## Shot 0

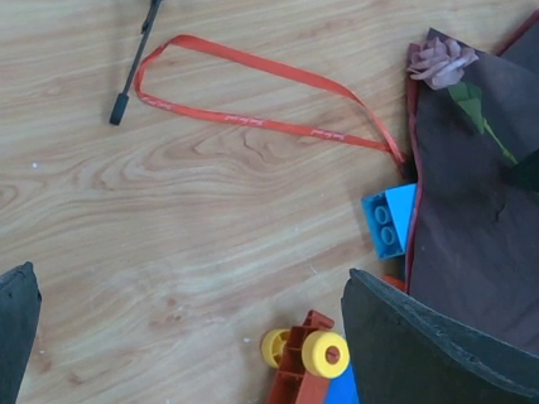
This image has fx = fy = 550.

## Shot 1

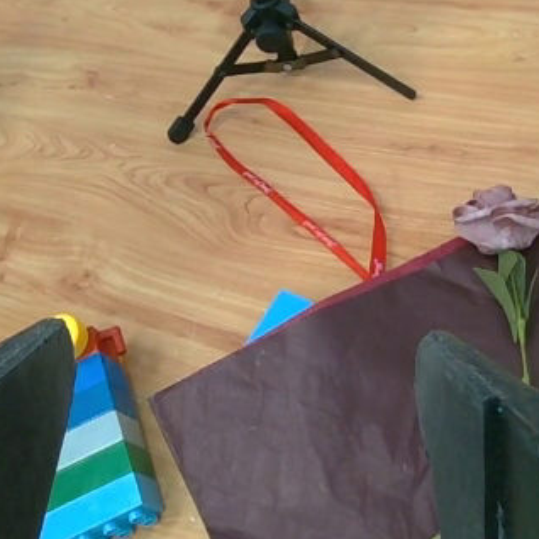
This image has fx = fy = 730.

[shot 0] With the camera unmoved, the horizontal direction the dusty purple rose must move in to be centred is left.
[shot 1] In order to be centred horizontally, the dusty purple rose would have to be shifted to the left.
